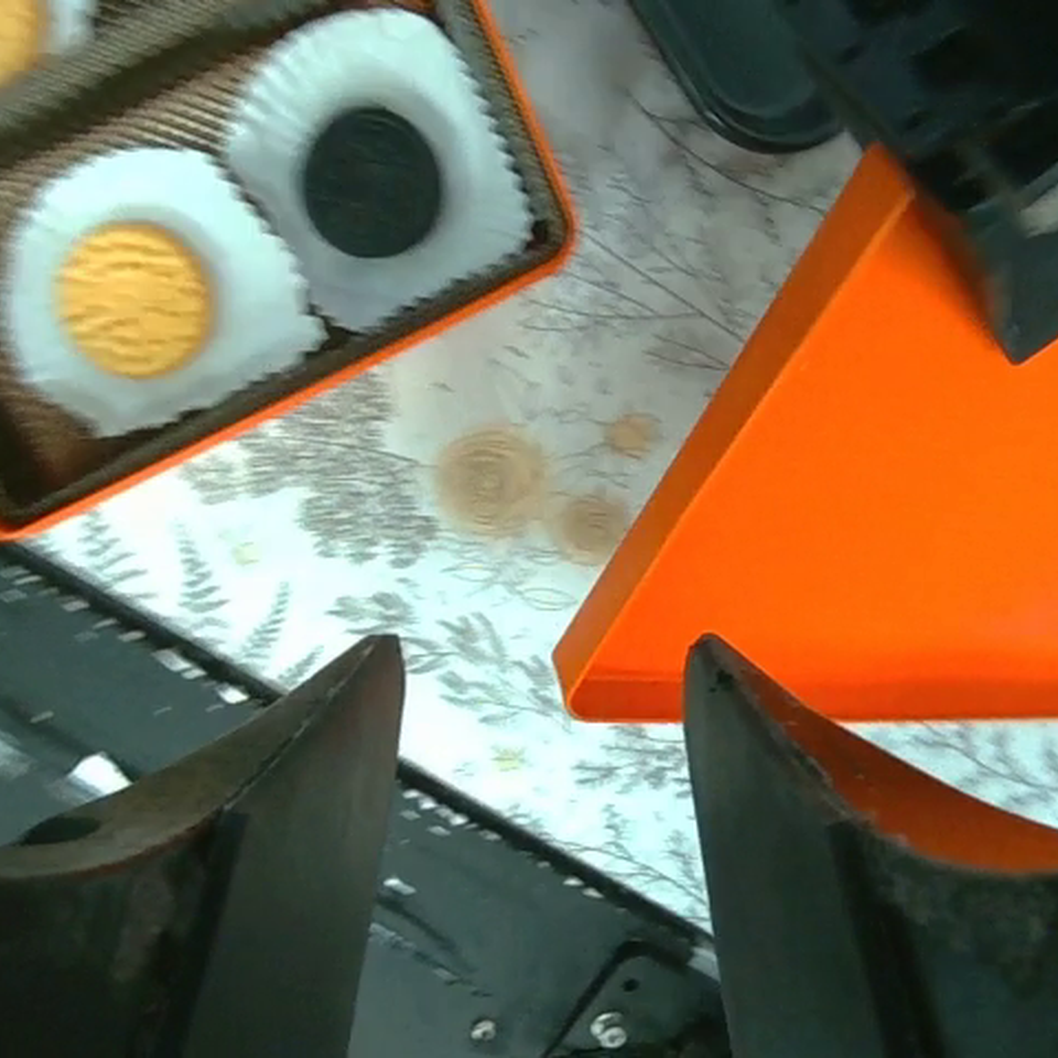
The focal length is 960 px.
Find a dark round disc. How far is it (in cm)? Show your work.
Location: (371, 181)
Edge pixels: (372, 106), (372, 256)
Size in pixels = 256 − 106 = 150 px
True size ≈ 4.7 cm
Distance = focal length × true size / size in pixels = 960 × 4.7 / 150 = 30.1 cm
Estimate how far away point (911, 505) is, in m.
0.25
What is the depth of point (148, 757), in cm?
35.4
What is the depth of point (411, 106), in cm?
30.9
